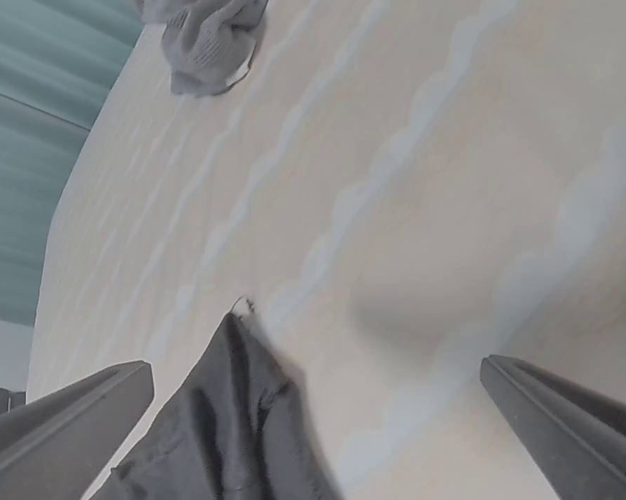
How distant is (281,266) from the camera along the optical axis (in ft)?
0.598

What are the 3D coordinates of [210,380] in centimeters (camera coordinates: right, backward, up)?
(-5.2, -18.1, -6.8)

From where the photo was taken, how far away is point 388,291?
13.6 centimetres

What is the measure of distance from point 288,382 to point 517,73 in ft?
0.504

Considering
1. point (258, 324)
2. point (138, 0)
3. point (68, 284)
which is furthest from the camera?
point (68, 284)

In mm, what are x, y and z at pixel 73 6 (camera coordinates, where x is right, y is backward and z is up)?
(-926, -1022, 892)

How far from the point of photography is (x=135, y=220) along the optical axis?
377mm

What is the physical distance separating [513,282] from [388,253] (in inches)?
1.91

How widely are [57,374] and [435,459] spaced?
0.652 metres

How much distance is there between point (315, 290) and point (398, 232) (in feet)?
0.155

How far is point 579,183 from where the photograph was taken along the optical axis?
0.303 feet

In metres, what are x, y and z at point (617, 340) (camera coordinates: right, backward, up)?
(0.080, -0.079, -0.027)

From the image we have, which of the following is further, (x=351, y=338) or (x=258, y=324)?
(x=258, y=324)

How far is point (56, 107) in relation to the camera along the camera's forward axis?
1.277m

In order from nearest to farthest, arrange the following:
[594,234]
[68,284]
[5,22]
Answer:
1. [594,234]
2. [68,284]
3. [5,22]

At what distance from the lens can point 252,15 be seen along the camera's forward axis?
0.276 metres

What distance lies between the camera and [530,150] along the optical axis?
4.13 inches

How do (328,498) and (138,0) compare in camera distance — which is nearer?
(328,498)

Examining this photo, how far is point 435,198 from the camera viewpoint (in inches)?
5.05

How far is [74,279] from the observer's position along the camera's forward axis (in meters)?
0.571

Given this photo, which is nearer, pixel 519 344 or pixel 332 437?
pixel 519 344

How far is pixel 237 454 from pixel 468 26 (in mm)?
212

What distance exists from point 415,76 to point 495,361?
0.390 ft
